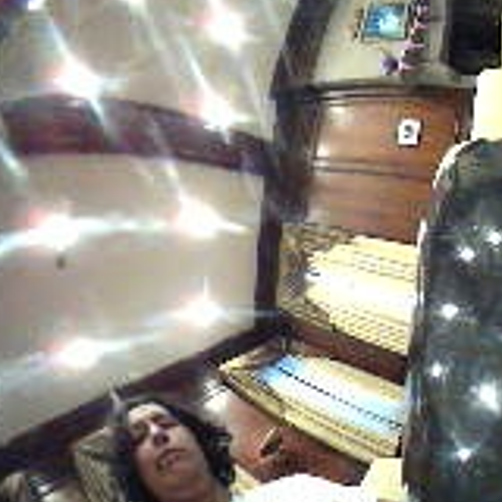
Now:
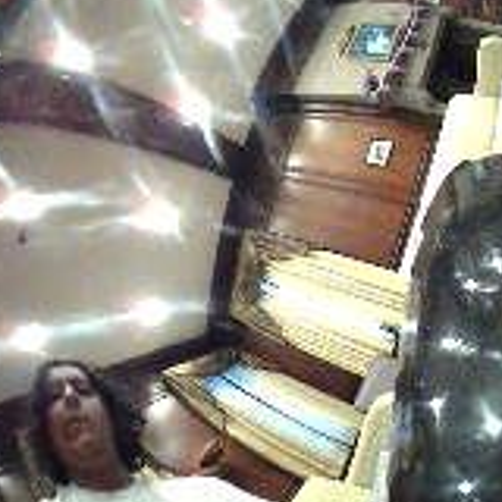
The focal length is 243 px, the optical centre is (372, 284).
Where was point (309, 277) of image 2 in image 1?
[351, 264]
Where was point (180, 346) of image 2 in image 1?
[230, 342]
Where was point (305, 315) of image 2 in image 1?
[350, 301]
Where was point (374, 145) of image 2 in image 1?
[403, 126]
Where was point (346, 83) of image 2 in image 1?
[364, 66]
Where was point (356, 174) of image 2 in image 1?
[387, 156]
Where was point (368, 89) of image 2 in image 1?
[388, 69]
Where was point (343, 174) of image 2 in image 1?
[374, 157]
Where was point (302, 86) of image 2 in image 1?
[319, 74]
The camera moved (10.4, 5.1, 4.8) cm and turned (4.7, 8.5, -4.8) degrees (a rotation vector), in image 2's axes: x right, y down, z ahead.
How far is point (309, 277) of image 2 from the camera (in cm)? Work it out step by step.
Match in image 1: (351, 264)
Lens distortion: small
Corrected for the turn = (351, 264) rotated by (-4.7, -8.5, 4.8) degrees = (315, 281)
Shift in x = 315 - 309 = 6 px, too small to triangulate
Depth by eye ~ 372.6 cm
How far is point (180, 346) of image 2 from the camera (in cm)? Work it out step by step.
Match in image 1: (230, 342)
Lens distortion: too large to triangulate
Depth by eye ~ 377.0 cm
